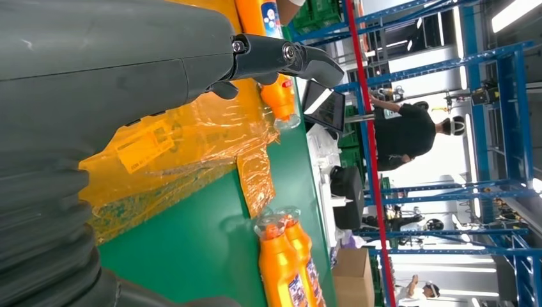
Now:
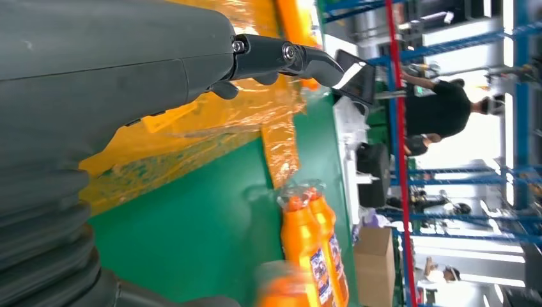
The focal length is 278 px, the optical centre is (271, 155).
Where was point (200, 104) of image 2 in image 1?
[176, 143]
